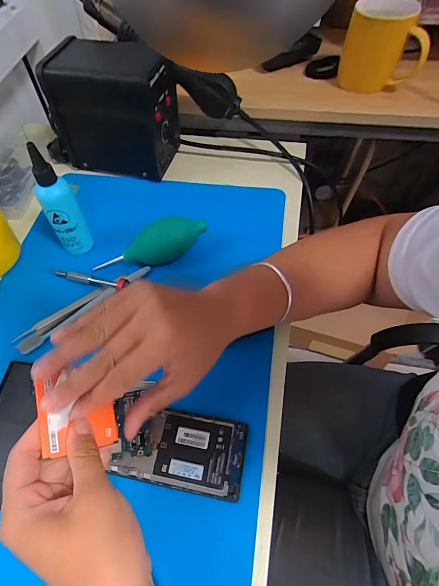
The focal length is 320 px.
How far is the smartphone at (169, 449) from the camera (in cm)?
30.5
